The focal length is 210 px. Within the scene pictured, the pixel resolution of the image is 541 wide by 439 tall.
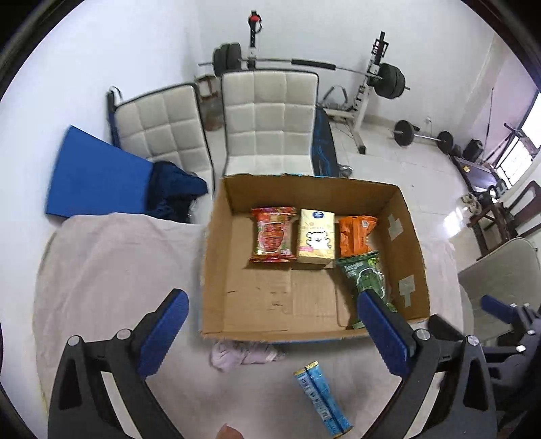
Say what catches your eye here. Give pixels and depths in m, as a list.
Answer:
- orange pack (357, 235): 0.366 m
- green pack (367, 280): 0.326 m
- pale pink cloth (243, 355): 0.310 m
- blue packet (321, 398): 0.273 m
- open cardboard box (216, 243): 0.320 m
- cream tissue pack (316, 236): 0.360 m

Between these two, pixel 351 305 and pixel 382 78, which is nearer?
pixel 351 305

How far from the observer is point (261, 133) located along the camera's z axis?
854 millimetres

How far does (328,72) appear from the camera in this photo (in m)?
1.349

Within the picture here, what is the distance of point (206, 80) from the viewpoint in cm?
130.5

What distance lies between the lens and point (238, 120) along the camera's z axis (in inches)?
30.90

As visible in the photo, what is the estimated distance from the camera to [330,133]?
4.652ft

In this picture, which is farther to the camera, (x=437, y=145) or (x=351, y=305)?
(x=437, y=145)

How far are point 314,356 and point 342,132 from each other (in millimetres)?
1911

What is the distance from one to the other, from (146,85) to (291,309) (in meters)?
1.198

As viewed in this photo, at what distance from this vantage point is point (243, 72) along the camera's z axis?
61.7 cm

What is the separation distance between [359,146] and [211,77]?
1398 mm

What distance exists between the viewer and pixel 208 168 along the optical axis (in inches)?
35.04

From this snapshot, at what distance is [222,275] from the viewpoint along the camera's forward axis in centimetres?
34.2

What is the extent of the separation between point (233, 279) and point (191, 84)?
70.7cm

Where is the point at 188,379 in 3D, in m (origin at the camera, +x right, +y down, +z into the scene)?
(-0.147, 0.258, 0.281)

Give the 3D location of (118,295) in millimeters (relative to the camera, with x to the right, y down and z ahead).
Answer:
(-317, 129, 334)
